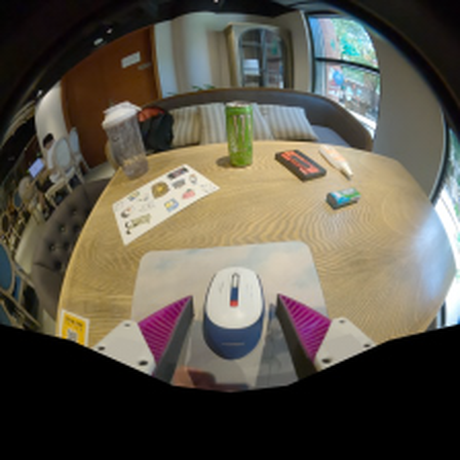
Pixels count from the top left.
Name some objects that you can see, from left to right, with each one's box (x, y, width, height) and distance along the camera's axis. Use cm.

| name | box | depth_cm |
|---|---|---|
| clear plastic cup | [103, 103, 45, 76] | 30.0 |
| white sticker sheet | [113, 164, 107, 80] | 33.5 |
| gray mouse pad | [131, 242, 196, 146] | 23.7 |
| striped pillow | [170, 107, 29, 41] | 108.4 |
| striped pillow | [197, 103, 76, 41] | 101.7 |
| white and blue computer mouse | [203, 267, 62, 92] | 16.9 |
| green beverage can | [226, 101, 27, 65] | 30.8 |
| striped pillow | [259, 105, 59, 37] | 100.0 |
| black and red box | [275, 150, 52, 31] | 37.9 |
| white pen | [320, 146, 33, 33] | 41.3 |
| blue and green battery | [327, 187, 34, 22] | 29.7 |

